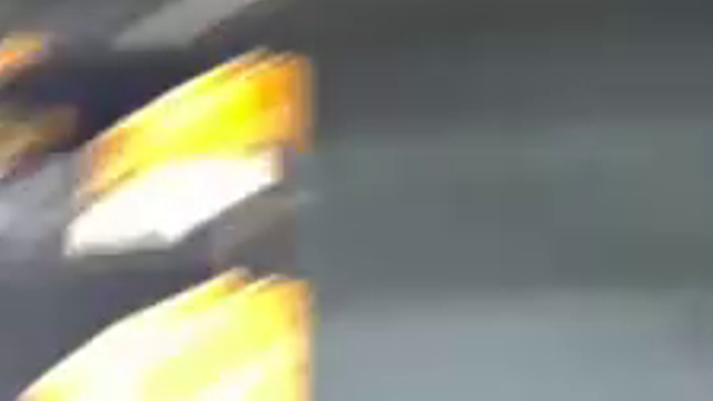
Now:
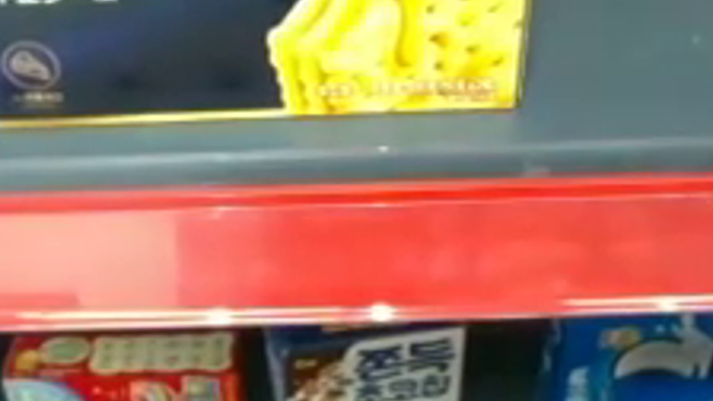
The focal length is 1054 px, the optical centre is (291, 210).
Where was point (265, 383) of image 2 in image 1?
out of view
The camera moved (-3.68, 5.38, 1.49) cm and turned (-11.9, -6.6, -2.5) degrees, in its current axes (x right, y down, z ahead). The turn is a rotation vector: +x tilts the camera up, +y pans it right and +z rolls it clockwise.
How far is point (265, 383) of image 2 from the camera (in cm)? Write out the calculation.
In image 1: out of view, so can't triangulate
Depth ~ 70.3 cm
